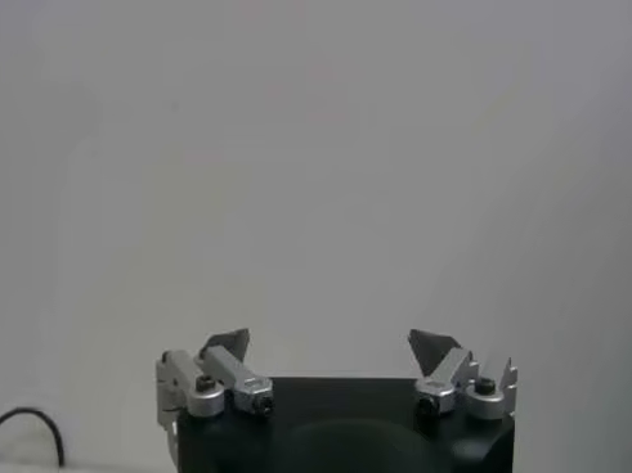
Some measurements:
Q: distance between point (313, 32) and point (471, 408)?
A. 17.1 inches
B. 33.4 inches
A
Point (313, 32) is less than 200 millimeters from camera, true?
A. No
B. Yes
A
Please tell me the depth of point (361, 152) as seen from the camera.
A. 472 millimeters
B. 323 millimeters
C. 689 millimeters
A
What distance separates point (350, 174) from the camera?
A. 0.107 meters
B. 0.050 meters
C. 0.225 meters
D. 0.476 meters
D
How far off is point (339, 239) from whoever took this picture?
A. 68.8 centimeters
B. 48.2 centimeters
B
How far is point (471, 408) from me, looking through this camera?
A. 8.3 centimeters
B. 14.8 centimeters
B
